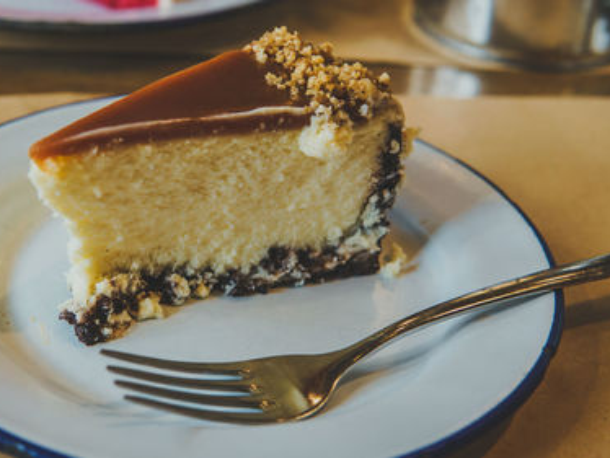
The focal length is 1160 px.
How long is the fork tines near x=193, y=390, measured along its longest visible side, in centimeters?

4.6

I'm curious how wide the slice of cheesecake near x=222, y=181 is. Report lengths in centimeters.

7.5

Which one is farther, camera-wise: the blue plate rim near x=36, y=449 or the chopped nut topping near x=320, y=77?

chopped nut topping

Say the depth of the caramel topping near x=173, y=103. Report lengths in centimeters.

35.5

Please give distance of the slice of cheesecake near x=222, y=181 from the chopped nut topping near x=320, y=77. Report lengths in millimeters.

45

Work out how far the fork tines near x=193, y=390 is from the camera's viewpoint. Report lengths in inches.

12.7

